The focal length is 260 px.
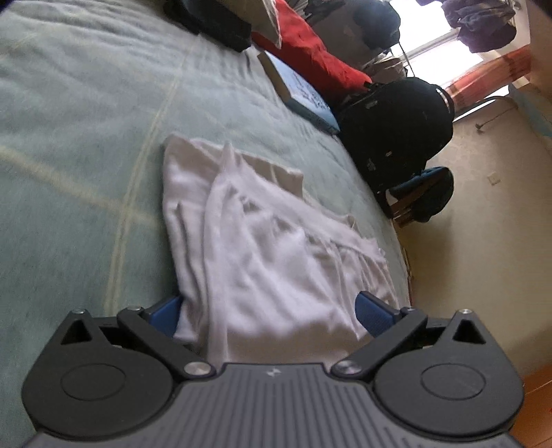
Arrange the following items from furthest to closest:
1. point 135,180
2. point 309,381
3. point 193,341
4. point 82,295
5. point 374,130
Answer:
1. point 374,130
2. point 135,180
3. point 193,341
4. point 82,295
5. point 309,381

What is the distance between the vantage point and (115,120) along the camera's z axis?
0.148 meters

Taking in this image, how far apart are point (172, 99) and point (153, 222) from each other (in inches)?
5.49

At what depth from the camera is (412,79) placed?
2.177ft

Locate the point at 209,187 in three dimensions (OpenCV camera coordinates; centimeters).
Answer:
(-4.9, -3.4, 18.9)

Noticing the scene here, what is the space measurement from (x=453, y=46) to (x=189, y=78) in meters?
3.127

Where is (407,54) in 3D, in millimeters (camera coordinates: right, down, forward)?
(1464, -1950, 2032)

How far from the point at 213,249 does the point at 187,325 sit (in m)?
0.048

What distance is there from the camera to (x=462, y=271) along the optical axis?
55.18 inches

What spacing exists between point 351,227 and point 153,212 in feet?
1.115

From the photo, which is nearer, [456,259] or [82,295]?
[82,295]

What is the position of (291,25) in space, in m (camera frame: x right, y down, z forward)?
(0.059, -0.705, 0.665)

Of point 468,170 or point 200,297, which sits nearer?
point 200,297

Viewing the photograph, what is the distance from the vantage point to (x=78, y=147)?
0.384 feet

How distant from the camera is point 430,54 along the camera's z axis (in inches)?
76.11

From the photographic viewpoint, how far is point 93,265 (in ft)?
0.344

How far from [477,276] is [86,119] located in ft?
6.381

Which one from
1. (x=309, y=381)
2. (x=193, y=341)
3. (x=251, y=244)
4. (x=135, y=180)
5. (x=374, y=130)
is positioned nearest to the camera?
(x=309, y=381)

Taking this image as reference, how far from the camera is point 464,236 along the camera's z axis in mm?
1437

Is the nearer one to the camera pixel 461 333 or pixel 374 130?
pixel 461 333

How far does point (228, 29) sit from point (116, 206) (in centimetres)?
46.1

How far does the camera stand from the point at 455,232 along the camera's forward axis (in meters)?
1.492

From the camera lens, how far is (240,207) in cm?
20.2
